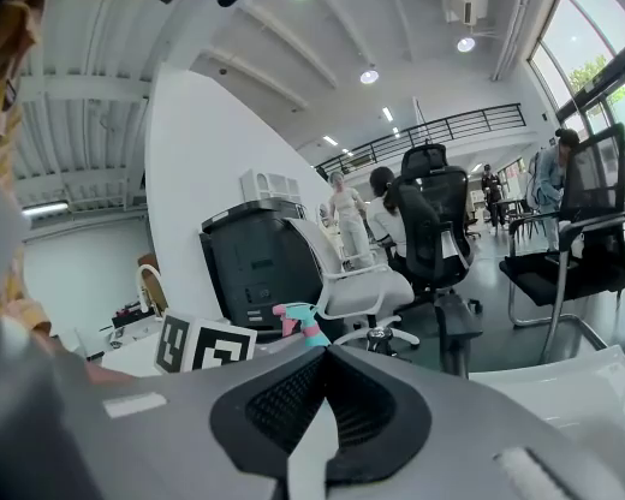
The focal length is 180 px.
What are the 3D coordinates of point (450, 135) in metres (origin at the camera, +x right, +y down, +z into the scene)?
(3.685, -3.201, 3.694)

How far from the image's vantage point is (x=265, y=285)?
3.002 feet

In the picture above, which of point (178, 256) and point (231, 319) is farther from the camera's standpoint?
point (231, 319)

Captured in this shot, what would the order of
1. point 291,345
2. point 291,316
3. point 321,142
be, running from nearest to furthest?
1. point 291,345
2. point 291,316
3. point 321,142

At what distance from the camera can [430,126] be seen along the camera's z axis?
4116mm

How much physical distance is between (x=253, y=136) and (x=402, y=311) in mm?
3109

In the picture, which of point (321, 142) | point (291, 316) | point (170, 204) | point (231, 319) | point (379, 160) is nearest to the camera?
point (291, 316)

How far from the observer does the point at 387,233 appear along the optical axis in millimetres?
1147

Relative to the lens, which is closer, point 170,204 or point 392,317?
point 170,204

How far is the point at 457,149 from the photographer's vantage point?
11.608ft

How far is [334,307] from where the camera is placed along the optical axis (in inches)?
33.18

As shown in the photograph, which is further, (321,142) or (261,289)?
(321,142)

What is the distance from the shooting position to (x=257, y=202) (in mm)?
886

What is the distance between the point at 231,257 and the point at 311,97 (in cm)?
680.6

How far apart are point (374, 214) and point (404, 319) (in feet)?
2.611

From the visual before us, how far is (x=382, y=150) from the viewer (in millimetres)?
5306

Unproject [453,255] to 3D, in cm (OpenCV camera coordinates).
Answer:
(81.5, 2.6, 87.4)

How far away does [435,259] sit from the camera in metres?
0.906

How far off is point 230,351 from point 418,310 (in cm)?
147.0

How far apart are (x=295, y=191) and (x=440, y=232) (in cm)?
247.7

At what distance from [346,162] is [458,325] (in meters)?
6.788

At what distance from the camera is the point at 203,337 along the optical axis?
0.140 meters

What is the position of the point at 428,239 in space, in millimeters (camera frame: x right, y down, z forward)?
(678, -65, 941)
